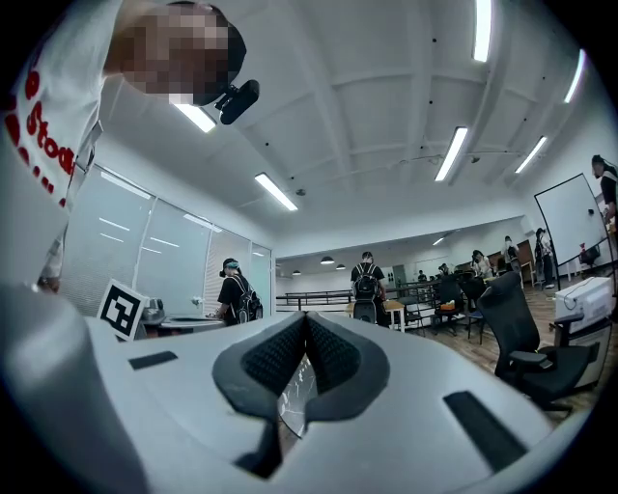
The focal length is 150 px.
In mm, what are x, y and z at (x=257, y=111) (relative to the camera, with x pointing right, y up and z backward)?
(-805, 2086, -1822)

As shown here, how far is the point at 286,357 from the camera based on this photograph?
78mm

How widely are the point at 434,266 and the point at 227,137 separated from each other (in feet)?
20.061

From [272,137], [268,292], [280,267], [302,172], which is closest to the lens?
[272,137]

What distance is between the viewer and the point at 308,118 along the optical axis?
6.696ft

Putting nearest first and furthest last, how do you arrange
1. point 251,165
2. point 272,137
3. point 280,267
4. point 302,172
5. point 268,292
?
1. point 272,137
2. point 251,165
3. point 302,172
4. point 268,292
5. point 280,267

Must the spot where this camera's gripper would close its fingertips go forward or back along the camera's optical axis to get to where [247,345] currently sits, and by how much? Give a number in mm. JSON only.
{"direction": "back", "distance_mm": 50}

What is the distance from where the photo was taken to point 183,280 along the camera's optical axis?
5.844 ft

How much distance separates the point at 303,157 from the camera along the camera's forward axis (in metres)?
2.835

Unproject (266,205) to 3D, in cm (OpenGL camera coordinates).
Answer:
(-113.2, 95.1, -385.7)

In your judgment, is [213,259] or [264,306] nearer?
[213,259]

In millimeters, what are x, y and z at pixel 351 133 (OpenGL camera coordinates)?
(830, 2038, -2349)

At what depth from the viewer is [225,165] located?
255.2 centimetres

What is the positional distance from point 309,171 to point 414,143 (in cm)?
234.3

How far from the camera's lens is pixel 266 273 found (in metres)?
3.892

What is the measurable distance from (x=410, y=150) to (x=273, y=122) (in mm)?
2742

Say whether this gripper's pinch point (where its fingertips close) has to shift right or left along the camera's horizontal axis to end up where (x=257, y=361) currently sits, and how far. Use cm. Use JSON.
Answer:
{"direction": "left", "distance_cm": 1.7}

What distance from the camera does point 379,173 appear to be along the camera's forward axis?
317.2cm

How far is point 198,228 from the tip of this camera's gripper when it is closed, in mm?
2889

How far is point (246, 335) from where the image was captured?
6.6 cm

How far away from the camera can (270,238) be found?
4363mm

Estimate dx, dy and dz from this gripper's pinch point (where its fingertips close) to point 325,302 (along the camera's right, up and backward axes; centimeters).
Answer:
(51.4, -164.4, -368.6)

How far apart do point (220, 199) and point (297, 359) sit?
349.8cm

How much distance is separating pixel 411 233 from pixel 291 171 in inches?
127.13

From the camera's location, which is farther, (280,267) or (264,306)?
(280,267)

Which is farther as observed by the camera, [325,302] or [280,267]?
[280,267]

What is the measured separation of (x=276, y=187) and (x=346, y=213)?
7.192 ft
